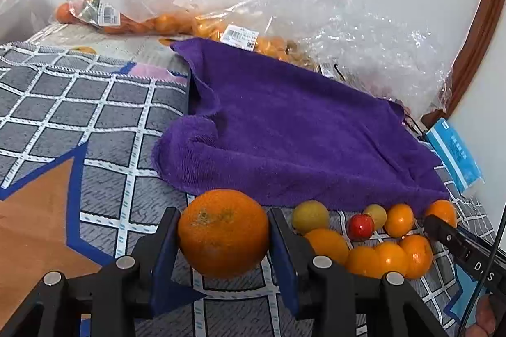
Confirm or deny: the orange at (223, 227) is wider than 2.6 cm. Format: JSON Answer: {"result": true}
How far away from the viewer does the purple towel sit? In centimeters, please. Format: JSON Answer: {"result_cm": 24.7}
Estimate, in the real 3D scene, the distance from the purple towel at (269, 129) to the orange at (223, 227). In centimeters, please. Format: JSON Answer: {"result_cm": 16.6}
